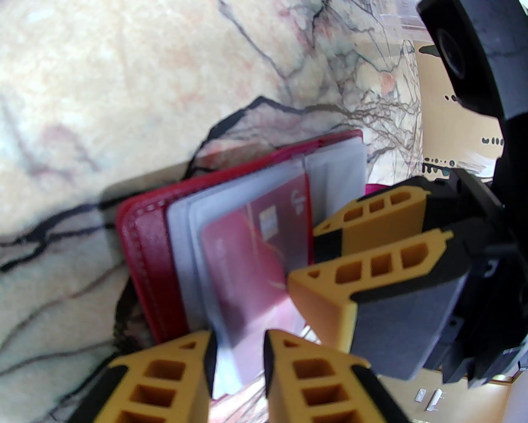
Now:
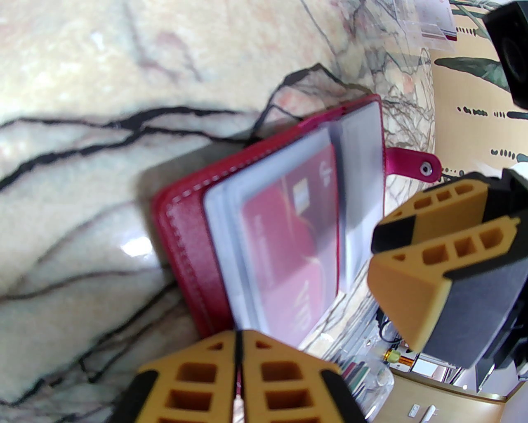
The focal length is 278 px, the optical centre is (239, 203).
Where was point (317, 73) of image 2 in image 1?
[257, 110]
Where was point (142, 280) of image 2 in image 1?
[84, 357]
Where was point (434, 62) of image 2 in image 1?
[419, 50]
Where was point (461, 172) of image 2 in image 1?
[451, 162]
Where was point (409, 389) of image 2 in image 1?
hidden
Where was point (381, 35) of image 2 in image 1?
[351, 36]
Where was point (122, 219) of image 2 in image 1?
[51, 316]
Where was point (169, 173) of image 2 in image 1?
[84, 271]
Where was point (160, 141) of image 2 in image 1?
[67, 245]
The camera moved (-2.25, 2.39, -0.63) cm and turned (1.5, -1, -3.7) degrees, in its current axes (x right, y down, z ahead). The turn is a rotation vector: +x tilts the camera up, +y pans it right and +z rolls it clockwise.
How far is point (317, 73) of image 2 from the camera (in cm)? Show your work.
Match in image 1: (257, 110)
Lens distortion: too large to triangulate
Depth ≈ 10.4 cm
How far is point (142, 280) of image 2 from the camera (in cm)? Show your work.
Match in image 1: (84, 357)
Lens distortion: too large to triangulate
Depth ≈ 6.7 cm
